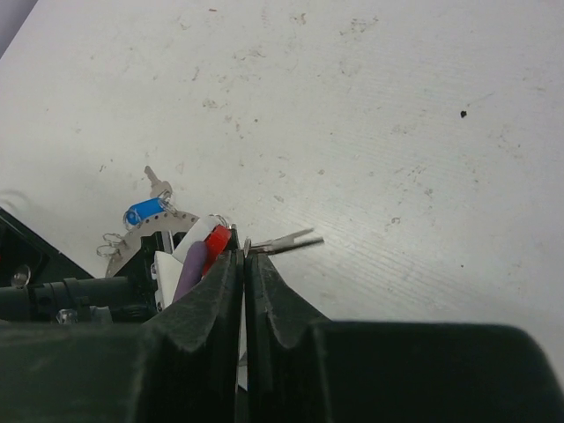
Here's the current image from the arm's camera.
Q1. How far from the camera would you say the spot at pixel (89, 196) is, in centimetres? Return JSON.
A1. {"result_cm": 43.4}

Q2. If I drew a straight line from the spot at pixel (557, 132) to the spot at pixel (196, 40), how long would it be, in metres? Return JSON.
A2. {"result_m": 0.380}

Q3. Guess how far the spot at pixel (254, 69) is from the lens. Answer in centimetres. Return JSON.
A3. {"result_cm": 41.5}

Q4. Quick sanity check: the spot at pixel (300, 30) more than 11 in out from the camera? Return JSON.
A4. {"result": true}

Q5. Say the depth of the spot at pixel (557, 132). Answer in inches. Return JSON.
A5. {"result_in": 11.8}

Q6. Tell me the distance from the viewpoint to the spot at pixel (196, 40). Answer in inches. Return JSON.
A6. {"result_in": 18.1}

